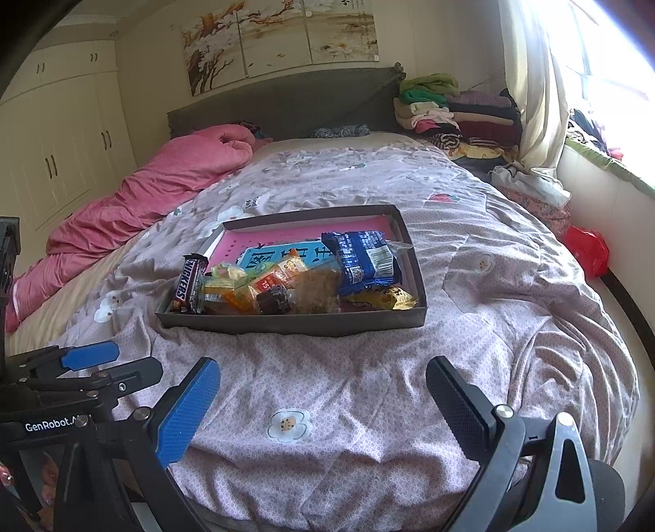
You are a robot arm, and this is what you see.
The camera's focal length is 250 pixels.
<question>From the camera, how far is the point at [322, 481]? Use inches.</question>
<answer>5.5 inches</answer>
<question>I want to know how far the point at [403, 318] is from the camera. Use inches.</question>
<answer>8.4 inches</answer>
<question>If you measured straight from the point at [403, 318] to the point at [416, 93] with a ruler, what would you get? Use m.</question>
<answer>1.810 meters</answer>
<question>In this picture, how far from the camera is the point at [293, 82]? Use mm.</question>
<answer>1571 millimeters</answer>
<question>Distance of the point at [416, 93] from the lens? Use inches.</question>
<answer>49.9 inches</answer>
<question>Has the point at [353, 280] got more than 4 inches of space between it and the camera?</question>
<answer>yes</answer>
